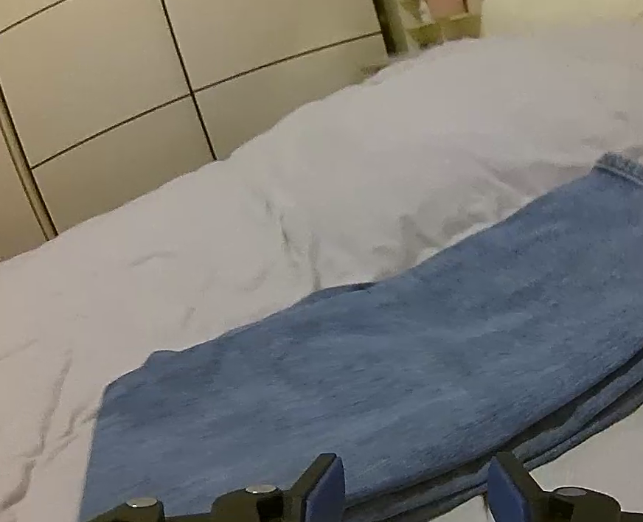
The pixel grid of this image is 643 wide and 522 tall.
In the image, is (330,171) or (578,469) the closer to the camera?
(578,469)

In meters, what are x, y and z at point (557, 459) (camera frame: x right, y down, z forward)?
(0.119, 0.100, 0.252)

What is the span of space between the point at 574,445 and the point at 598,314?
0.090m

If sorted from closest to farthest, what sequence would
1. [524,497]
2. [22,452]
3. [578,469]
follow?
1. [524,497]
2. [578,469]
3. [22,452]

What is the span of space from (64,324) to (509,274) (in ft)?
2.060

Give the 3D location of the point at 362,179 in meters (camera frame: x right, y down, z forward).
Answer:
(0.047, -0.098, 0.662)

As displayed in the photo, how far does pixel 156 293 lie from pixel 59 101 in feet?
7.052

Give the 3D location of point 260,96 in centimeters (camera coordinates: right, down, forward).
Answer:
(-32.1, -83.1, 270.3)

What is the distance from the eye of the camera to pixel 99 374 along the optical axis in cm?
55.4

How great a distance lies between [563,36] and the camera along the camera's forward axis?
40.95 inches

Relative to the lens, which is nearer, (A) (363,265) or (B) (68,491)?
(B) (68,491)

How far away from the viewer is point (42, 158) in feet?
7.977

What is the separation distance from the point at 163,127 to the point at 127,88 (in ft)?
0.905

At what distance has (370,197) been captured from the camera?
62.7 centimetres

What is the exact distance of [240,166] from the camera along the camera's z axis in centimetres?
128.0

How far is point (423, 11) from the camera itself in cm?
246.8

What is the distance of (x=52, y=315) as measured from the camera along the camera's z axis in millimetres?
794

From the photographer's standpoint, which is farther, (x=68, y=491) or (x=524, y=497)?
(x=68, y=491)

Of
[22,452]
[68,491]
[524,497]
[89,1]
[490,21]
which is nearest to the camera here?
[524,497]

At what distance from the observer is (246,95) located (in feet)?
8.792

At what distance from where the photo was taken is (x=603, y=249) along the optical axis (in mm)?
355

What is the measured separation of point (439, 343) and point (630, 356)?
0.122 meters

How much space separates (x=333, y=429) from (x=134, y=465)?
0.450ft
